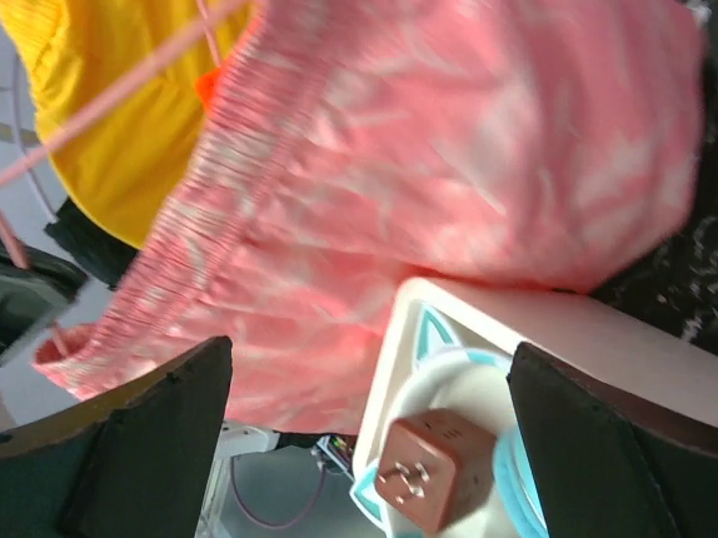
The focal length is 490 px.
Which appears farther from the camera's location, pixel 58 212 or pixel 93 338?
pixel 58 212

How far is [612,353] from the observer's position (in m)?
0.312

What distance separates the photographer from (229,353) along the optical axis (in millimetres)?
150

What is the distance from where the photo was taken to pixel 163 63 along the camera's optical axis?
451 mm

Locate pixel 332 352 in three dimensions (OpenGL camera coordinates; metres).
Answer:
(-0.021, -0.065, -0.385)

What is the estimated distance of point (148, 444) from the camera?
0.095m

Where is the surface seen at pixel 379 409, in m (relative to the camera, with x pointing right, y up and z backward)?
(0.016, -0.108, -0.374)

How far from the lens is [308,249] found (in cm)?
29.2

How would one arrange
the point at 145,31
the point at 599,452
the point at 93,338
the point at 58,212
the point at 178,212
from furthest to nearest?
1. the point at 58,212
2. the point at 145,31
3. the point at 93,338
4. the point at 178,212
5. the point at 599,452

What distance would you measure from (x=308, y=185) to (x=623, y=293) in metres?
0.390

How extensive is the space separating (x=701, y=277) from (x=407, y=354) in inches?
12.07

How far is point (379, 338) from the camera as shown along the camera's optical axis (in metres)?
0.389

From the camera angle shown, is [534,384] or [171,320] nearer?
[534,384]

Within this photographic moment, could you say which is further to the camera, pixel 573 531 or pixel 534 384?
pixel 534 384

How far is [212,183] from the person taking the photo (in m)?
0.241

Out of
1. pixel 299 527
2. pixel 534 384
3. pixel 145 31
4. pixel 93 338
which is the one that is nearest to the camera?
pixel 534 384

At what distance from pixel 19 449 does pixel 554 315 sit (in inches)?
13.64

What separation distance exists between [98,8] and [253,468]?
0.821 meters

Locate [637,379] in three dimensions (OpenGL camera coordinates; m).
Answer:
(0.161, -0.064, -0.276)

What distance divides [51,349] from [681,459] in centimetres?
33.3

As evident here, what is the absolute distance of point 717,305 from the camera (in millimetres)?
438

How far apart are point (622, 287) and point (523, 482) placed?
1.130ft

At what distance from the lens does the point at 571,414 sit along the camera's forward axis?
0.099 meters
